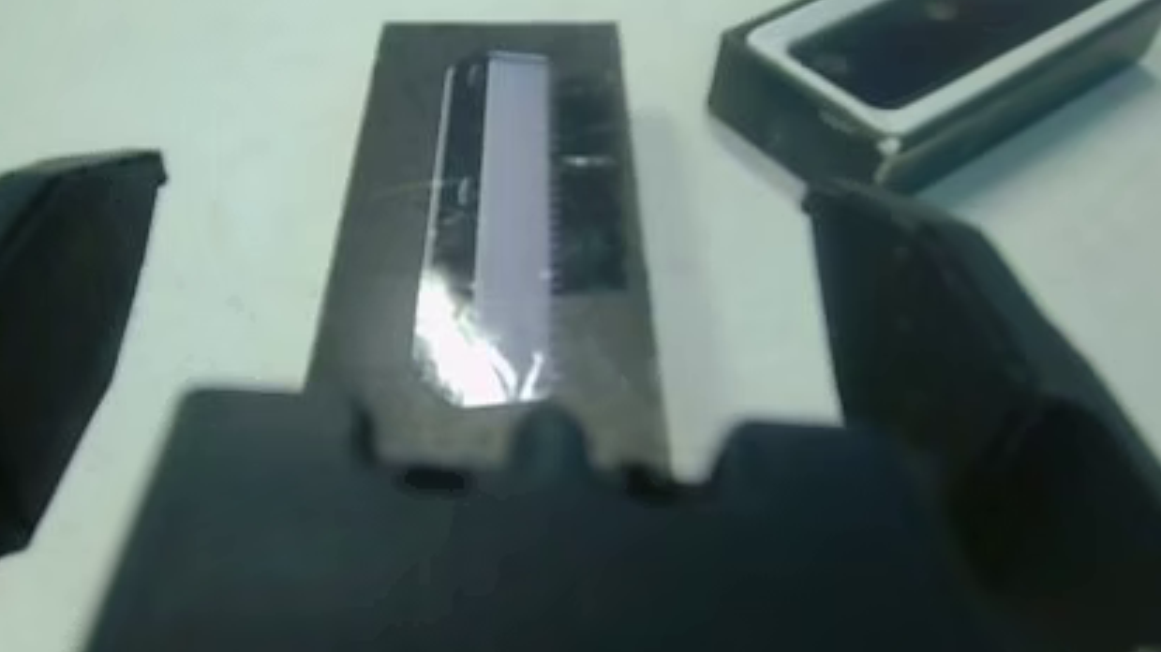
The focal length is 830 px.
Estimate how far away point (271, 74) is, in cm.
21.6
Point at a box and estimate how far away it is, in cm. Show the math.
Location: (490, 288)
Edge pixels: (337, 243), (638, 246)
Apparent size = sqrt((638 - 337)^2 + (246 - 243)^2) = 301 px
Actual size: about 5.1 cm
Distance from the camera = focal length * actual size / apparent size = 830 * 5.1 / 301 = 14.1 cm
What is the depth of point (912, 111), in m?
0.168
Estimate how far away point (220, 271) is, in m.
0.171
